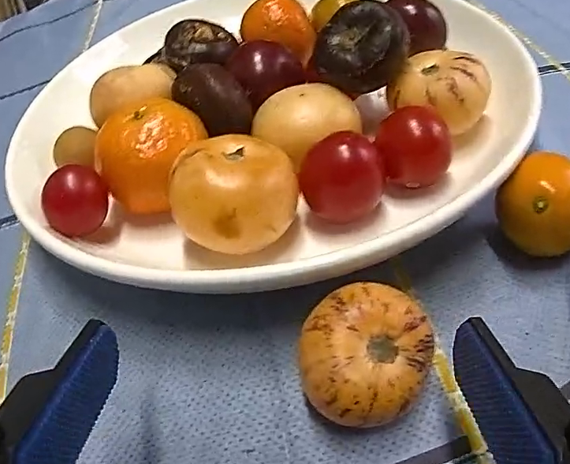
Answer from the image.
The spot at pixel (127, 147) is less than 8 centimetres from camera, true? Nope.
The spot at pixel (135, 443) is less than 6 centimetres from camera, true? Nope.
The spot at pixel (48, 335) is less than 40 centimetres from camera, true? Yep.
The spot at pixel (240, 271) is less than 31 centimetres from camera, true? Yep.
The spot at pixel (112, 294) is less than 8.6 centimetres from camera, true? Nope.
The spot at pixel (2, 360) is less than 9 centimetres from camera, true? Nope.
